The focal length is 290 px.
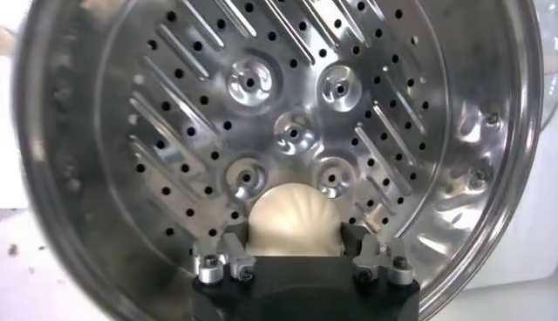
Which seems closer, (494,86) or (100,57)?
(100,57)

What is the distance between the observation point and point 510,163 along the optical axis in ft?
0.667

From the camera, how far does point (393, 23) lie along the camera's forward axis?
0.759 feet

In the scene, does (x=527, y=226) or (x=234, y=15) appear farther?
(x=527, y=226)

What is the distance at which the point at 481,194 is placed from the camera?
0.216 m

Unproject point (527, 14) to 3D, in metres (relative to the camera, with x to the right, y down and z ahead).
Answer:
(0.150, -0.091, 0.176)

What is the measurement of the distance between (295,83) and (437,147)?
140 mm

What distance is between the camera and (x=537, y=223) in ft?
1.681

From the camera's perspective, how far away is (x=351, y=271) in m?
0.153

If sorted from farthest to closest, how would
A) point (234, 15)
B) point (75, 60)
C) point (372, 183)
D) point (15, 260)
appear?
point (15, 260) → point (372, 183) → point (234, 15) → point (75, 60)

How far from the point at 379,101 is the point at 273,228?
137 mm

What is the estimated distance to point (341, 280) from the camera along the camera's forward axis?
147 mm

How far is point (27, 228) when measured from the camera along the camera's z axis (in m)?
0.336

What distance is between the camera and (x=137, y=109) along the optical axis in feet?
0.647

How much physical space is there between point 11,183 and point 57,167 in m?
0.239

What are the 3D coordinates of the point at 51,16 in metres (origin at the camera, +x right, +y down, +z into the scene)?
(-0.108, -0.069, 0.135)

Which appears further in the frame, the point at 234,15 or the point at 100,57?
the point at 234,15

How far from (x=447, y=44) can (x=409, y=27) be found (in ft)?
0.111

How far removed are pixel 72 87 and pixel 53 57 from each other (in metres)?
0.020

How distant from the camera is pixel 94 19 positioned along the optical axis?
0.157 m

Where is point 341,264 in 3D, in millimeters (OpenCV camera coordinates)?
(33, 55, 159)

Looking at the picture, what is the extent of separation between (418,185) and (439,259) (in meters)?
0.069

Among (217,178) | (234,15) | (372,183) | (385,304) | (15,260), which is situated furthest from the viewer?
(15,260)
